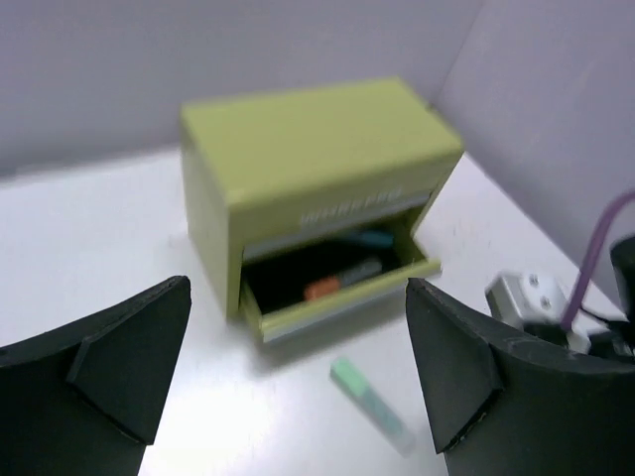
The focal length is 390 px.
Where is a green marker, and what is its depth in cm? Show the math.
Location: (351, 381)
Endpoints: (334, 362), (412, 446)
Span in pixels = √((412 − 334)² + (446 − 362)²) = 115 px
Physical span ≈ 12.2 cm
Distance from the camera = focal length × physical span ÷ span in pixels = 390 × 12.2 ÷ 115 = 41.4 cm
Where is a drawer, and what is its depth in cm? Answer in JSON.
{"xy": [263, 297], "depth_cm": 48.1}
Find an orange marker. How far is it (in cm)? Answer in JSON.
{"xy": [369, 268], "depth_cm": 51.7}
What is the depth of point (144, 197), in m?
0.57
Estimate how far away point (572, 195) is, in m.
0.66
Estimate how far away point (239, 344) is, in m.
0.46
